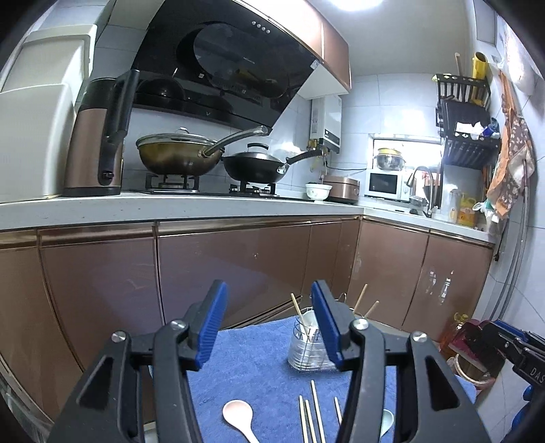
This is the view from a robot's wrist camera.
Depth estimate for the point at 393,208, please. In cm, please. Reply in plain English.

The point at 393,208 lies at roughly 149.4 centimetres from the camera.

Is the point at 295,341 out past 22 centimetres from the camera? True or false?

True.

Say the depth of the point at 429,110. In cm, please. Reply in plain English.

The z-distance from the camera to the point at 429,110 is 116.9 centimetres.

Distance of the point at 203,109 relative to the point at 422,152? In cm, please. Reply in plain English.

Measured point to point, the point at 422,152 and the point at 203,109 are 166.9 centimetres apart.

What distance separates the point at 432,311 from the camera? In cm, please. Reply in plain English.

The distance from the camera to the point at 432,311 is 87.5 centimetres.

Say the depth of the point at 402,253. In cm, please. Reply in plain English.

The camera is separated from the point at 402,253 by 102.4 centimetres.

